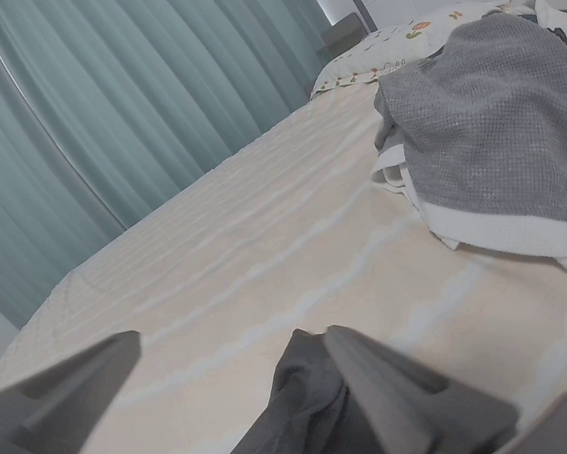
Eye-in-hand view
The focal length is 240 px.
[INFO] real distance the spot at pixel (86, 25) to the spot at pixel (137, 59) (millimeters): 376
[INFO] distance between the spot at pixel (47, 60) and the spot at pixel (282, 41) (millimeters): 1358
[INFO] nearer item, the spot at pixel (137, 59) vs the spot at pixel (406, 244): spot at pixel (406, 244)
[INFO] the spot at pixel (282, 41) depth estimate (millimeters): 1167
